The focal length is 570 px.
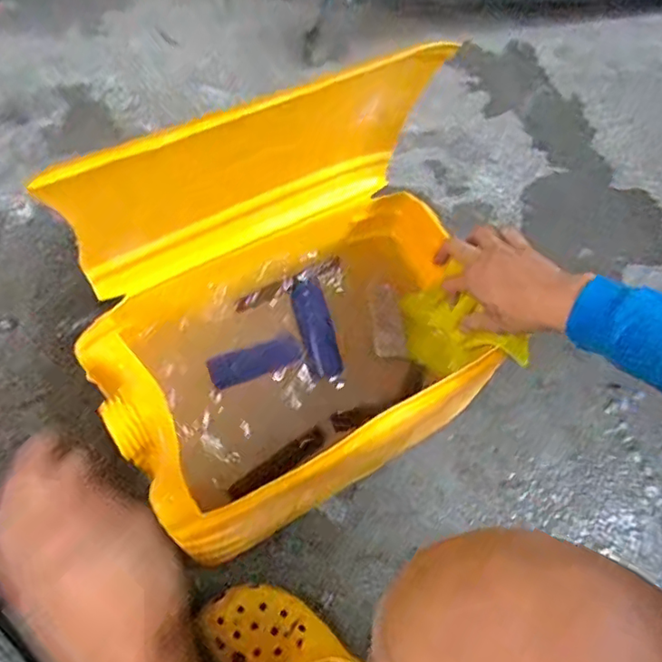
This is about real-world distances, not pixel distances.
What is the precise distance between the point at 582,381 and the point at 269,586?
50.3 centimetres

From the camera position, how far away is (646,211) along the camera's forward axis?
98.3 cm

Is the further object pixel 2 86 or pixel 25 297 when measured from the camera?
pixel 2 86

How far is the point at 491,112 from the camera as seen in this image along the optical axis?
106.0 centimetres

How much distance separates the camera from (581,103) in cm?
109.4

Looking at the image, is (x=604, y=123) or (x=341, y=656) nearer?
(x=341, y=656)

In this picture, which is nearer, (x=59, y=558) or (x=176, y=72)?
(x=59, y=558)

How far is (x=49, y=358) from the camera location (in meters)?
0.784

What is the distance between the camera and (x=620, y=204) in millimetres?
983

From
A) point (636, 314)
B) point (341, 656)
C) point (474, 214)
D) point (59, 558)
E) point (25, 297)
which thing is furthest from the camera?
point (474, 214)

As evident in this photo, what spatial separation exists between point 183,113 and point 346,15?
12.92 inches

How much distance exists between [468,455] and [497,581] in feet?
1.892

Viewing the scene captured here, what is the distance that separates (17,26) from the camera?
1.074m

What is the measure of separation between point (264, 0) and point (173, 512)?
102.4 centimetres

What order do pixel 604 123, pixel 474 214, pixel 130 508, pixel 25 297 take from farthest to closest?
pixel 604 123 > pixel 474 214 > pixel 25 297 > pixel 130 508

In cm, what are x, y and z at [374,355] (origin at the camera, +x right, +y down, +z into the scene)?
(5.0, 2.9, 67.1)

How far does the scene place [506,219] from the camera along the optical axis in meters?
0.942

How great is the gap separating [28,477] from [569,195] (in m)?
0.925

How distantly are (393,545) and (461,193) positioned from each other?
0.580 m

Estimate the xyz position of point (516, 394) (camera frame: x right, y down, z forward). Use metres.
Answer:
(0.260, 0.088, 0.805)

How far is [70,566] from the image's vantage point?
30.6cm

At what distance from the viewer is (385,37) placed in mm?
1013

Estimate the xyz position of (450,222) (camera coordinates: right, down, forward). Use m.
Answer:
(0.200, -0.182, 0.962)
